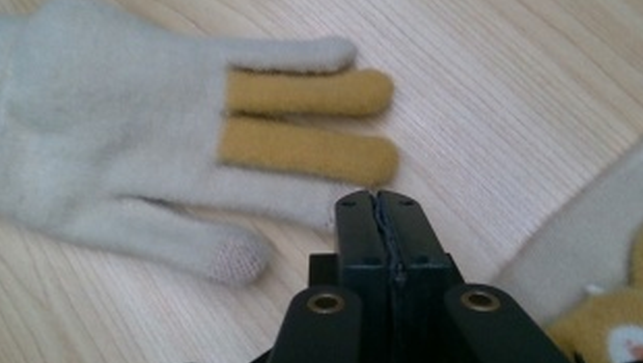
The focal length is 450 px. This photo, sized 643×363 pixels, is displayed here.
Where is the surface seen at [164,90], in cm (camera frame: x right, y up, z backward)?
(-5.8, 3.4, -17.1)

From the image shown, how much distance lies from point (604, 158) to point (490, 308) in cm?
13.6

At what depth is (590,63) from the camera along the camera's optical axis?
0.597 ft

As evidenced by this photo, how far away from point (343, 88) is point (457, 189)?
5.9cm

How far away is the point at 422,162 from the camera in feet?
0.575

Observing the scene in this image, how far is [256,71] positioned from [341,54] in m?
0.035

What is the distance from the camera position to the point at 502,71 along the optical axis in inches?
7.25

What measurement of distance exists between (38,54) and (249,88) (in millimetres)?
77

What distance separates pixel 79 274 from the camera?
17.2cm

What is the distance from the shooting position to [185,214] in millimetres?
169

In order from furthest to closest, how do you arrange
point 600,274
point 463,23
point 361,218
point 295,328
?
point 463,23, point 600,274, point 361,218, point 295,328

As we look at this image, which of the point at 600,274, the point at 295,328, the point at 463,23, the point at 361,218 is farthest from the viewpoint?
the point at 463,23

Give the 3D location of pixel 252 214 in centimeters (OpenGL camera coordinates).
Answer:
(-2.6, -1.3, -17.4)

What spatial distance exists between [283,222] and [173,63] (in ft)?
0.241

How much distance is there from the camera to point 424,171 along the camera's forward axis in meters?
0.174

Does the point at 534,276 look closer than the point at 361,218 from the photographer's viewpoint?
No

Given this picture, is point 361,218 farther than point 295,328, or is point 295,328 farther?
point 361,218

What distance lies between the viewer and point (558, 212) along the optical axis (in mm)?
165

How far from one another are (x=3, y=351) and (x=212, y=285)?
0.080 m

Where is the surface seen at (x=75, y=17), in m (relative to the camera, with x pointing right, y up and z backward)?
(-0.092, 0.062, -0.173)

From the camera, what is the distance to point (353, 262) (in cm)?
7.6

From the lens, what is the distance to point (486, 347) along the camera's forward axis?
57 millimetres

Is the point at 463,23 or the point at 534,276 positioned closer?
the point at 534,276
